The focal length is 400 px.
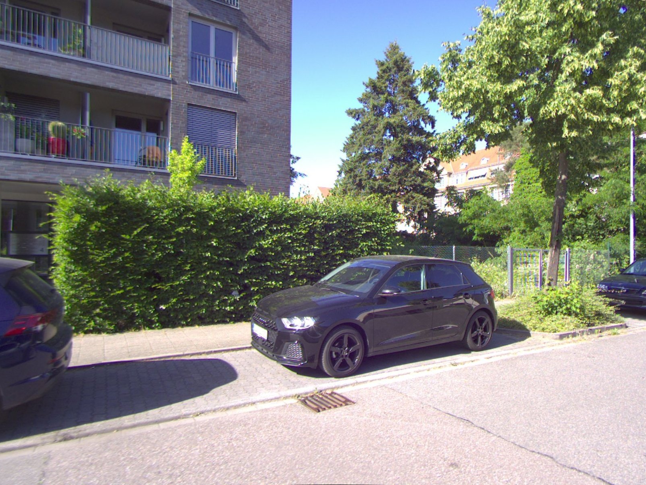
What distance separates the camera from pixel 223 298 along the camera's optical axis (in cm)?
794

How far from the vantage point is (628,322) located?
8348 mm

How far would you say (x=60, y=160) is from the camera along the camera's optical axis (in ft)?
38.5

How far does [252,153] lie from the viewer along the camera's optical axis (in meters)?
14.6

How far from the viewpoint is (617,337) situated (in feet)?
22.4

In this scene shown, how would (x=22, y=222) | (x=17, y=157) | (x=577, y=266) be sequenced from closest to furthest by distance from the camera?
(x=17, y=157) < (x=577, y=266) < (x=22, y=222)

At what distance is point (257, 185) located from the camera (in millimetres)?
14613

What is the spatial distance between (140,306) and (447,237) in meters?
20.3

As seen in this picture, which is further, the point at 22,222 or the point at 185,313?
the point at 22,222

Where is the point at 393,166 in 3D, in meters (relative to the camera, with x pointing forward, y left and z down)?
(35.70, -6.36, -6.55)

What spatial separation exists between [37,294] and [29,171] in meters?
9.63

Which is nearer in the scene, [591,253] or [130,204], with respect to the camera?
[130,204]

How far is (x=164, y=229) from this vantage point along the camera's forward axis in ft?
24.6

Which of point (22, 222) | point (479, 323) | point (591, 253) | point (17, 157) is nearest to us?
point (479, 323)

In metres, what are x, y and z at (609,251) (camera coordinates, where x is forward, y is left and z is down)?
(17.76, -13.12, 0.38)

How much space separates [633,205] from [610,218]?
2.24 m

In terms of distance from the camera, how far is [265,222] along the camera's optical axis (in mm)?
8499

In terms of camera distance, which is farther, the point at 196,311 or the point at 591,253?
the point at 591,253

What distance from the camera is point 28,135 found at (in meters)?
13.1

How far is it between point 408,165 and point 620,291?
89.7 feet

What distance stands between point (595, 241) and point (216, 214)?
17.0m

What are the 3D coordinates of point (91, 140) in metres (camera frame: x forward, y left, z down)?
(13.87, 7.86, -3.35)

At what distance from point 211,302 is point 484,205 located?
18.0 m
